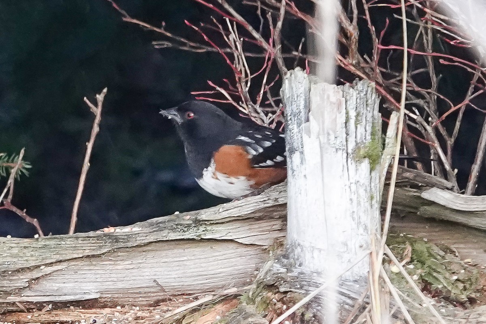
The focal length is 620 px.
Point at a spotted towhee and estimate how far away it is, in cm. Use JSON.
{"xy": [228, 150], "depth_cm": 63.5}
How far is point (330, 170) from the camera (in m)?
0.508
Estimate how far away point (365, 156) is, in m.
0.506
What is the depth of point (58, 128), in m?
0.722
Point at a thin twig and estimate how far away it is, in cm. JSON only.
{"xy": [88, 155], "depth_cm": 68.8}
